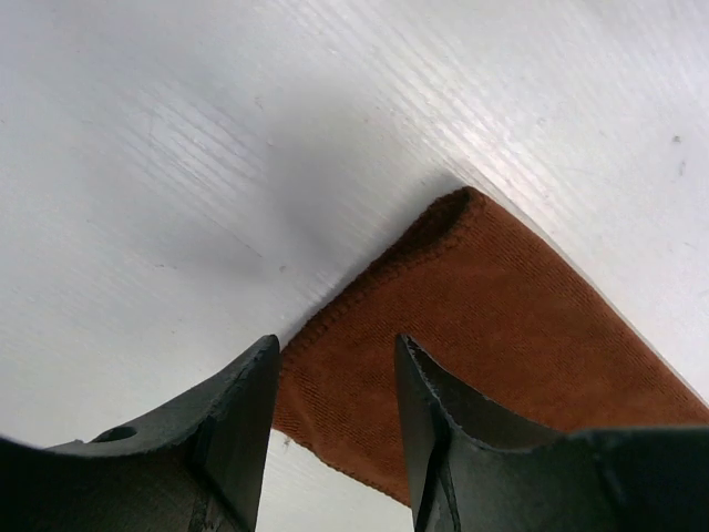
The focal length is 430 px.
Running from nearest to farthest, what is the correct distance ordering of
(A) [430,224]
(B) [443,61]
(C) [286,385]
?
(B) [443,61] < (A) [430,224] < (C) [286,385]

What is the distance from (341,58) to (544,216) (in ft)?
0.32

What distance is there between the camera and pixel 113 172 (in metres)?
0.15

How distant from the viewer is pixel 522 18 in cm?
14.2

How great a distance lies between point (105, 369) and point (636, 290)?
23.3cm

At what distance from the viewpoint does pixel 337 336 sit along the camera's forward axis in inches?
7.15

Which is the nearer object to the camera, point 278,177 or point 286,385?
point 278,177

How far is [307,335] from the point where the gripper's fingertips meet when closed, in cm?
3.6

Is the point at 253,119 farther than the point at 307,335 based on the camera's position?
No

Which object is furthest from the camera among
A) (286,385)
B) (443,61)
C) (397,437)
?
(397,437)

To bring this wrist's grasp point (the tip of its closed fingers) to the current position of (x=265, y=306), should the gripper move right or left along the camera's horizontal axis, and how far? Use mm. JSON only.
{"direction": "left", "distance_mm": 31}

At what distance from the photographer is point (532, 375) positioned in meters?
0.20

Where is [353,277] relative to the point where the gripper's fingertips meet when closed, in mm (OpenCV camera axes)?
(5, -21, 27)

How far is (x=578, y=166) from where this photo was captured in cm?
16.4

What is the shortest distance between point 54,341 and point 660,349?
27.0 centimetres

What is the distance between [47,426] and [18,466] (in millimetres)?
197

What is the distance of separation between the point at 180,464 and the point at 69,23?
0.459ft

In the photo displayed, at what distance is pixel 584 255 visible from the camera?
0.590ft

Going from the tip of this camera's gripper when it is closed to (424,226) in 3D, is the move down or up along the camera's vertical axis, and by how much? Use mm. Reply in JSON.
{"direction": "up", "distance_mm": 41}

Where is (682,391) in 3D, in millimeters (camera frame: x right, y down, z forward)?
(159, 60, 211)

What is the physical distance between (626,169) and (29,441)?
0.28 m

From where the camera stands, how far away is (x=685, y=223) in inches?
7.00

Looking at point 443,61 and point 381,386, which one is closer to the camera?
point 443,61

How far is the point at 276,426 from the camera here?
19.7 cm

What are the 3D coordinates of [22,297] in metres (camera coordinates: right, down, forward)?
(-0.132, 0.011, 0.166)

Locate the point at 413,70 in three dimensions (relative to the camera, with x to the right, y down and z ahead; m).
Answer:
(0.018, -0.067, 0.145)

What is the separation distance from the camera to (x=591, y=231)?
0.17 meters
